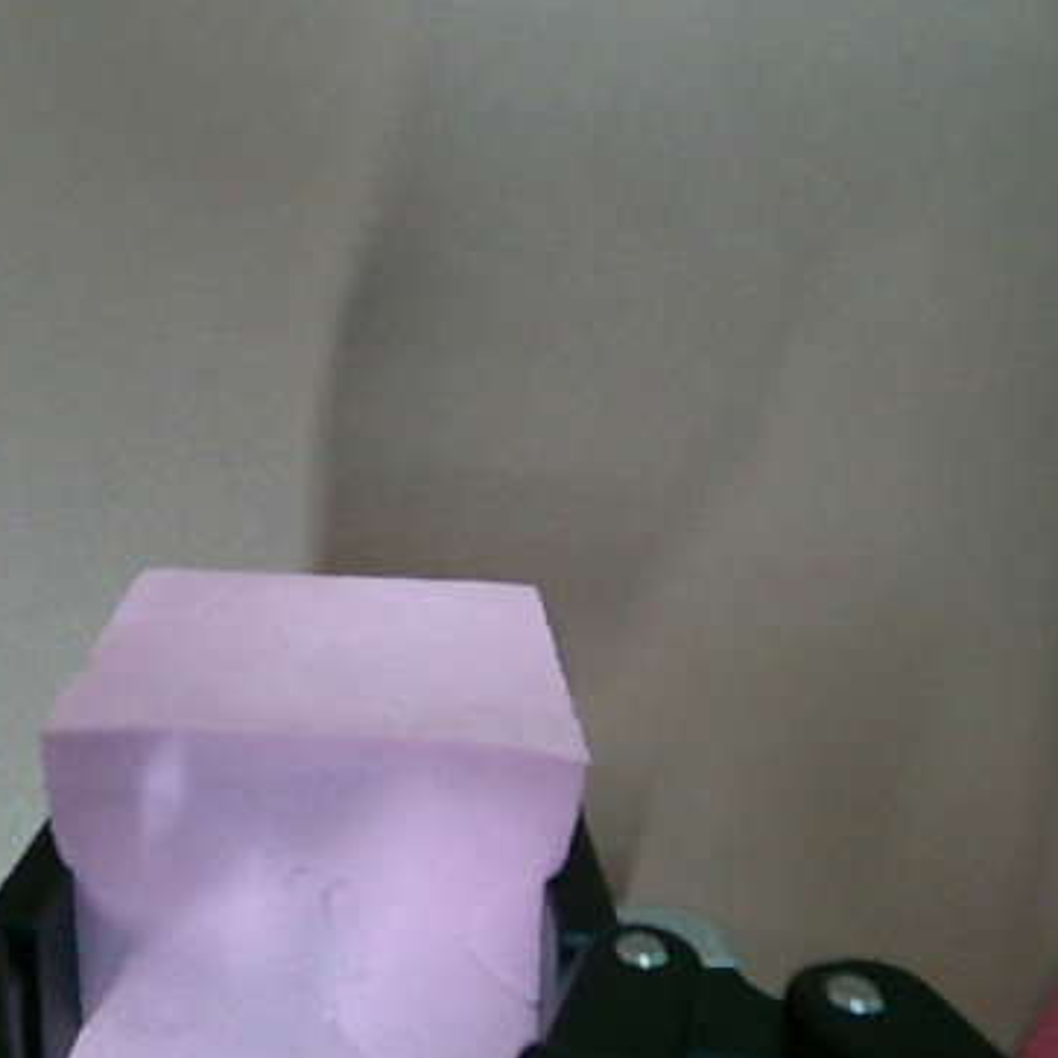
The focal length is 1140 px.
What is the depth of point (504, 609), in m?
0.17
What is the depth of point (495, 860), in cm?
12.8
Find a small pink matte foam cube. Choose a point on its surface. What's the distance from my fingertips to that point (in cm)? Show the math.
Where the fingertips would meet: pixel (320, 879), depth ≈ 16.4 cm
Small pink matte foam cube: pixel (314, 775), depth ≈ 12.6 cm
Ahead = object depth - fingertip depth = 12.6 - 16.4 = -3.8 cm
Right of the fingertips ≈ 0.2 cm
Down from the fingertips ≈ -2.6 cm
Distance = √(ahead² + right² + down²) = √((-3.8)² + 0.2² + (-2.6)²) = 4.6 cm
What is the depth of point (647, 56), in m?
0.23
